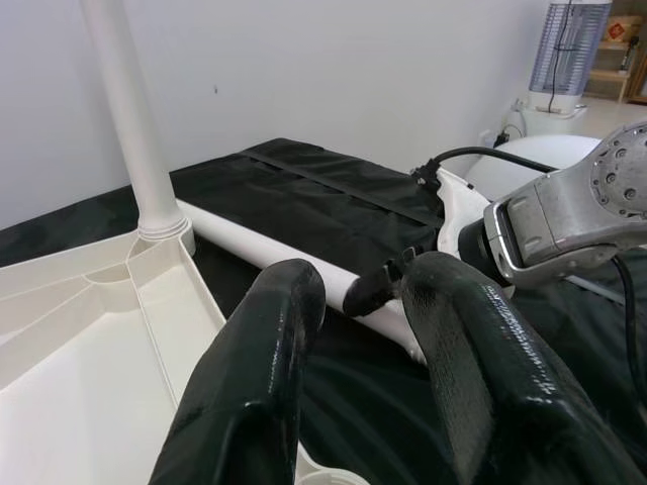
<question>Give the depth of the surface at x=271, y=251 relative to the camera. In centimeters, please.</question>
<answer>41.5</answer>
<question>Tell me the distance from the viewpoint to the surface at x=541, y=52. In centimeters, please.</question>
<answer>132.4</answer>
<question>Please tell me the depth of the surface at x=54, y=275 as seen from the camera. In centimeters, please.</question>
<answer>41.3</answer>
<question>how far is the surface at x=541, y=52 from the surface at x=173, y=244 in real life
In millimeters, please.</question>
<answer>1381</answer>
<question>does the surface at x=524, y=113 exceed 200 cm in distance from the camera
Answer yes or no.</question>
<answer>No</answer>
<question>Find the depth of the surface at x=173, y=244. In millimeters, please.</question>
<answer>440</answer>
